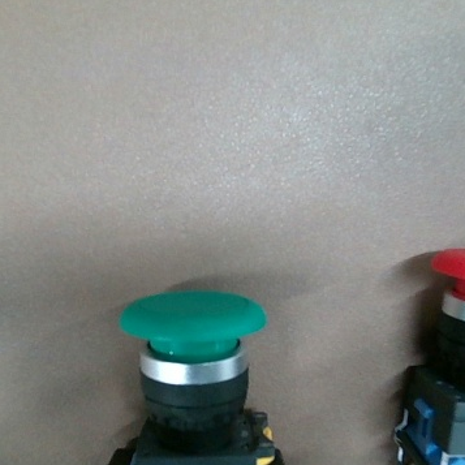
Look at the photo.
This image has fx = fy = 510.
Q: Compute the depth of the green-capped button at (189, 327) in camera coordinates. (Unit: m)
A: About 0.121 m.
